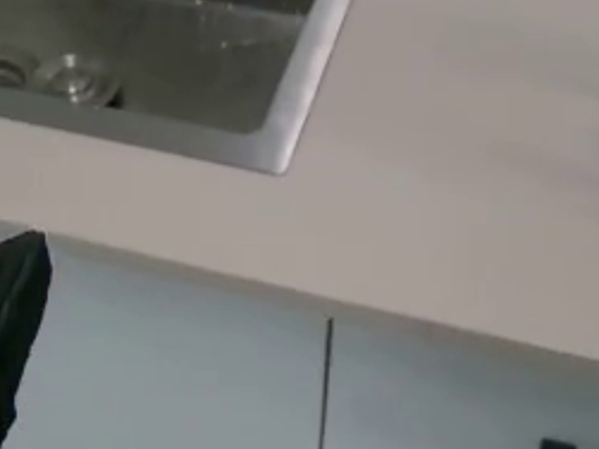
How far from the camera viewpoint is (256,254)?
39.9 centimetres

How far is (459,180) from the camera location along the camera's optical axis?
0.427 meters

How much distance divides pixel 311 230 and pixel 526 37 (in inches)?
8.00

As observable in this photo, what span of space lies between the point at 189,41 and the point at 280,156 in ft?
1.192

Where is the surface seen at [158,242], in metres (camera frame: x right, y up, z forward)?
(-0.074, -0.010, 0.407)

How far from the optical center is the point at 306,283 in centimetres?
38.8

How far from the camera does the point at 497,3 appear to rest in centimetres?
52.1

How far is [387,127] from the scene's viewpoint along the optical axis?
1.488 feet

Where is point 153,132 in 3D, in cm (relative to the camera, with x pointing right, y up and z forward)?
(-8.4, 5.2, 45.5)

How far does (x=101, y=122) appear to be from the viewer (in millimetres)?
460

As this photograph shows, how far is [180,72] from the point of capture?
2.431ft

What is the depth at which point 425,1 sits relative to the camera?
1.713ft

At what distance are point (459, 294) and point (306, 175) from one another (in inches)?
4.27

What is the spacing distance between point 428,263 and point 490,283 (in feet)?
0.105

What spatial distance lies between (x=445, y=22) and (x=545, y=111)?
0.093 meters

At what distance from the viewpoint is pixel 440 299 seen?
0.381m

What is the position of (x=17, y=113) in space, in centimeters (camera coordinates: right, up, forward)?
(-16.8, 6.5, 46.8)

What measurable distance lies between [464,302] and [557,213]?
78 mm
